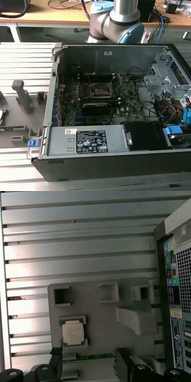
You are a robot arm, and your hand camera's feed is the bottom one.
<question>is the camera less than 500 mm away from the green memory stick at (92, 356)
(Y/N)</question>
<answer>Y</answer>
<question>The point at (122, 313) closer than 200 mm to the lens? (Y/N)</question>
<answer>N</answer>
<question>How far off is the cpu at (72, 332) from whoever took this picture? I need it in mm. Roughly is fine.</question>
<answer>344</answer>
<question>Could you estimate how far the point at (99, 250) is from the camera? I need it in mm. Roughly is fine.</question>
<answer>380</answer>
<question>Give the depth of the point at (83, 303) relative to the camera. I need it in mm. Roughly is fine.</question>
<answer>364</answer>
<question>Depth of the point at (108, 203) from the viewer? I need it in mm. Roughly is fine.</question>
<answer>389</answer>
